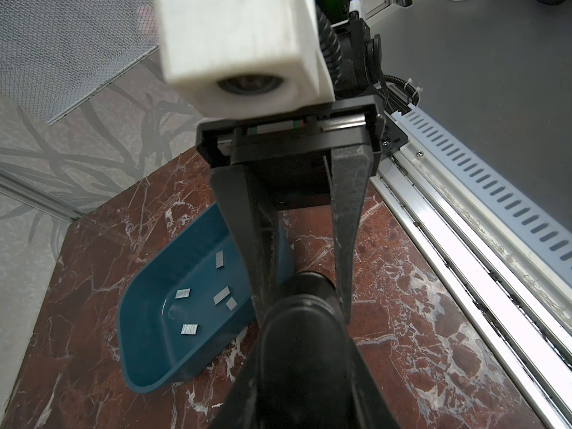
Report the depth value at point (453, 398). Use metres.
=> 0.208 metres
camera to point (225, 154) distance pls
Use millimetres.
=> 144 millimetres
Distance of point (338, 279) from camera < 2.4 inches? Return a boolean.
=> False
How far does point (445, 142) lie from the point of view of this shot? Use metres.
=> 0.332 metres
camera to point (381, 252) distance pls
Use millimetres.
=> 299 millimetres
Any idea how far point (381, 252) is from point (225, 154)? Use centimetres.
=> 23.5 centimetres
